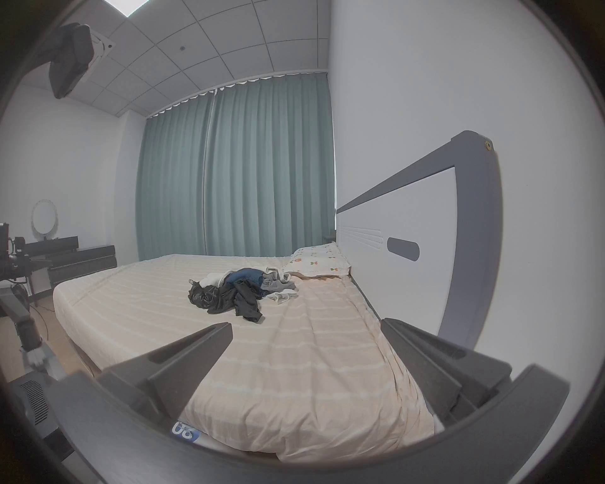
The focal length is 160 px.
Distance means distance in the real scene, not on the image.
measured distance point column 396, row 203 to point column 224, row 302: 28.0 inches
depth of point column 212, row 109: 70.3 inches
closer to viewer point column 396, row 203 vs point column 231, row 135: point column 396, row 203
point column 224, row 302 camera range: 24.5 inches
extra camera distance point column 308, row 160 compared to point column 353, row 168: 37.9 inches
